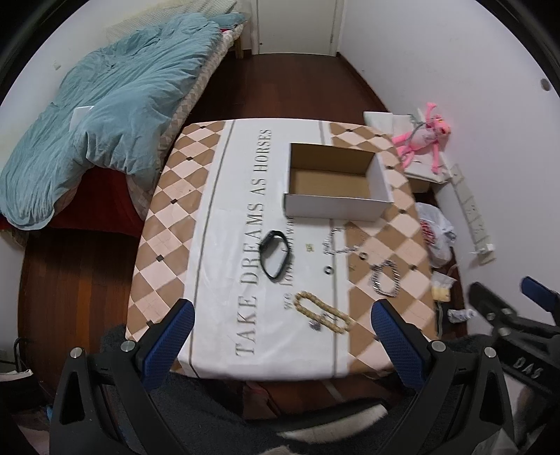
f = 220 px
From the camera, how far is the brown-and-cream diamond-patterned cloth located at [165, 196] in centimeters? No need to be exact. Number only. 39
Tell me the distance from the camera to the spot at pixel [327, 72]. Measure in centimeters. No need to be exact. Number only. 151
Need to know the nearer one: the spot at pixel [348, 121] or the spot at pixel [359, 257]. spot at pixel [359, 257]
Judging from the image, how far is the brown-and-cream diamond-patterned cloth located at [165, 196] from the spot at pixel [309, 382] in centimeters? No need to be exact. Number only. 71
